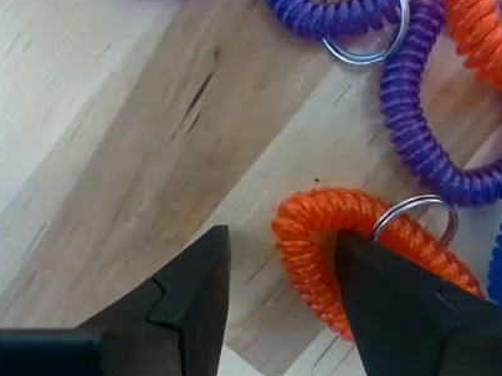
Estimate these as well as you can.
Horizontally in the image, the orange coil at 324,211 is, relative to the purple coil at 471,188, to the left.
best vertical move in the frame to get away from the purple coil at 471,188: down
